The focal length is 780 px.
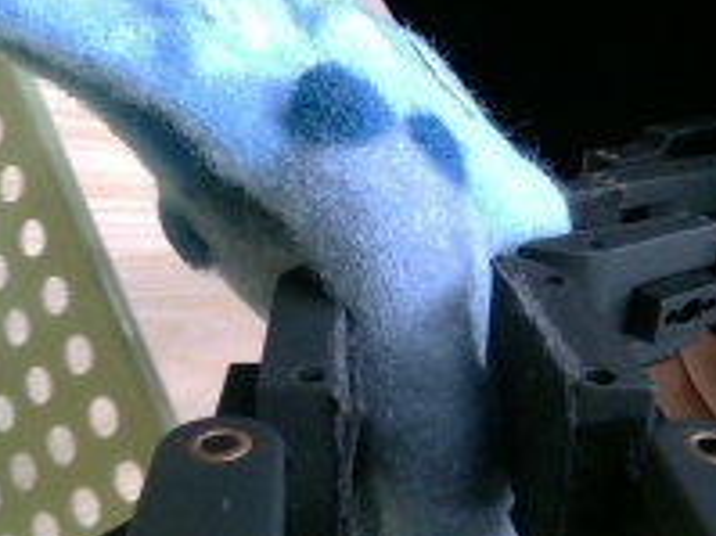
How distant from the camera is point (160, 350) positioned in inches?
11.39

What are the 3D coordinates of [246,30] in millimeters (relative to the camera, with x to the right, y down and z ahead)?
(-14, -31, 101)

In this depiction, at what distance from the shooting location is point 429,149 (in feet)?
0.353

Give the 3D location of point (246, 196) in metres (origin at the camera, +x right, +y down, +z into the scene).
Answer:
(-0.015, -0.009, 0.103)

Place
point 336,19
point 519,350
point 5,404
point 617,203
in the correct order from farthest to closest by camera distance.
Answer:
1. point 5,404
2. point 617,203
3. point 336,19
4. point 519,350

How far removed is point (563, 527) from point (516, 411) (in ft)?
0.054

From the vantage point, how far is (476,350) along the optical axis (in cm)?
9.9

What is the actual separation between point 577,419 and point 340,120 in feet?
0.157

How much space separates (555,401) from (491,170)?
0.054 meters

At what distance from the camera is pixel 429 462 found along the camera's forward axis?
9.3cm

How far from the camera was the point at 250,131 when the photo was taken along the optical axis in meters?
0.096

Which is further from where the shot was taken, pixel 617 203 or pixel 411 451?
pixel 617 203

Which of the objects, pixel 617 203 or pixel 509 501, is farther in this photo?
pixel 617 203

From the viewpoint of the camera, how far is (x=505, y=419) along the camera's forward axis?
0.307 feet

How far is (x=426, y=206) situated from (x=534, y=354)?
0.026m

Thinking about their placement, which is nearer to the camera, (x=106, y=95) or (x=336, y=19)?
(x=106, y=95)

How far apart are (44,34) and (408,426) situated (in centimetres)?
6.6

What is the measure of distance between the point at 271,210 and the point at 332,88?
1.8cm

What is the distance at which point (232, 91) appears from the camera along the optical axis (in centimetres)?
9.8

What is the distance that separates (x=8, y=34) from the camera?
97 mm

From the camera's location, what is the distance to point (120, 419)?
168 millimetres

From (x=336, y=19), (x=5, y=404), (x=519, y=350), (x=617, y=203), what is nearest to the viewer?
(x=519, y=350)

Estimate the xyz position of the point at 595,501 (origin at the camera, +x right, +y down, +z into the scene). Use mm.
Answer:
(23, 22, 74)
